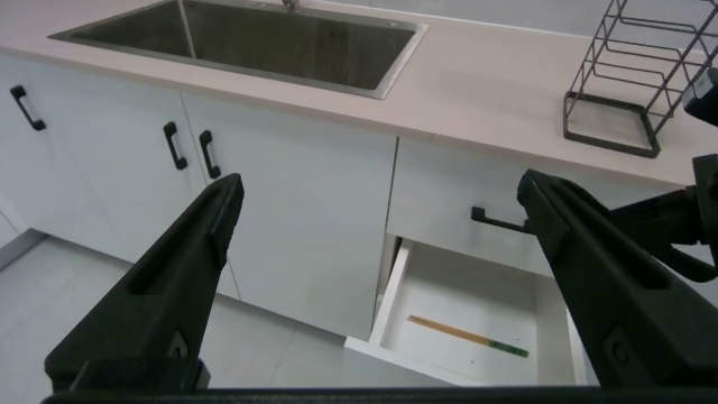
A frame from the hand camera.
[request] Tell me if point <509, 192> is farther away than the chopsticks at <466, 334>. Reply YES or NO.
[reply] NO
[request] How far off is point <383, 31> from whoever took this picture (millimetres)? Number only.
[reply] 873
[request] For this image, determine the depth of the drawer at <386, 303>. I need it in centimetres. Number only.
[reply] 62.9
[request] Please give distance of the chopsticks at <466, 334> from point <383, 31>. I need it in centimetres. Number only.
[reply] 70.5
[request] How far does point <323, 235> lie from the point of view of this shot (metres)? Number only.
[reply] 0.743
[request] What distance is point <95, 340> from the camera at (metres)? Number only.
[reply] 0.068
